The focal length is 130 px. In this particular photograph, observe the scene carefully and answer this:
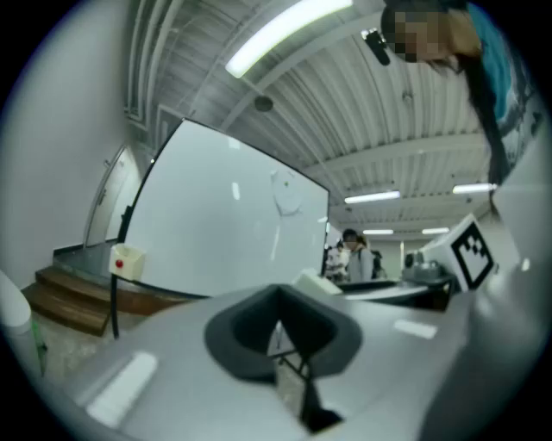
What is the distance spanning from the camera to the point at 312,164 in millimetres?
2528

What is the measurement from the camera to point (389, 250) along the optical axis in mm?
4311

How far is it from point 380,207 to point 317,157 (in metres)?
2.834

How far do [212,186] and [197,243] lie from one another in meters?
0.292

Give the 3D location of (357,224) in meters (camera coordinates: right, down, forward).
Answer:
(3.145, 0.137, 4.648)

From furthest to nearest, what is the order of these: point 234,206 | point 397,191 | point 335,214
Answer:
point 335,214, point 397,191, point 234,206

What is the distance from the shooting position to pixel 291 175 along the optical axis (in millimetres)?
901

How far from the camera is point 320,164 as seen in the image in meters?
2.434

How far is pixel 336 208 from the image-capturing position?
12.982 ft

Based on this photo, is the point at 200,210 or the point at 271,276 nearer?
the point at 200,210

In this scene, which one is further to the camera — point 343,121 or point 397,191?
point 397,191

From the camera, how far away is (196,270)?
0.518m

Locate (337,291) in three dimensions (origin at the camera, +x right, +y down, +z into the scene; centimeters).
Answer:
(6.4, 7.6, 12.2)

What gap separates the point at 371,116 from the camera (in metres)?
1.261

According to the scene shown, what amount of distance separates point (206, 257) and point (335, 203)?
406.1cm

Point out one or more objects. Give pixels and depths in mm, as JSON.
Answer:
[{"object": "whiteboard", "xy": [225, 225], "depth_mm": 622}]

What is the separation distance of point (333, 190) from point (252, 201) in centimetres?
310.1

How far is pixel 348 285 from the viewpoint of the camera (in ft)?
0.552
